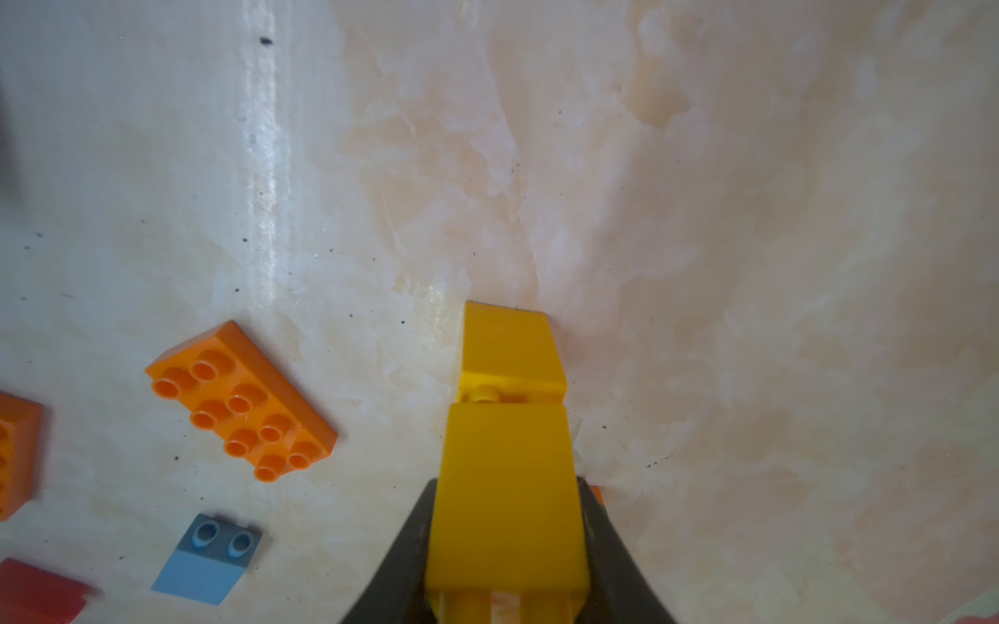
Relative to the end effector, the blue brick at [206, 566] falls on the left.
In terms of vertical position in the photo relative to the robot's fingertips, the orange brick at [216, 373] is further up.
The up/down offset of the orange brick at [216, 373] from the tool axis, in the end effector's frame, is 0.013 m up.
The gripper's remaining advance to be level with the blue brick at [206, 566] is 0.033 m.
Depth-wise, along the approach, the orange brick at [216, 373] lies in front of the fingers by 0.034 m.
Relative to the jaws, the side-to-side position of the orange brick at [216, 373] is 0.100 m left.
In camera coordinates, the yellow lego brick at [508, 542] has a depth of 0.067 m.
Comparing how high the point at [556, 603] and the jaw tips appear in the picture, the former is lower.
